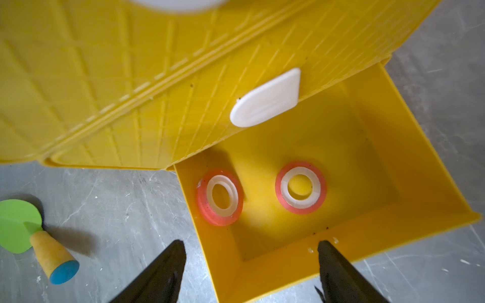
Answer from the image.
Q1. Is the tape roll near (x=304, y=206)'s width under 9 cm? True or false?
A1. true

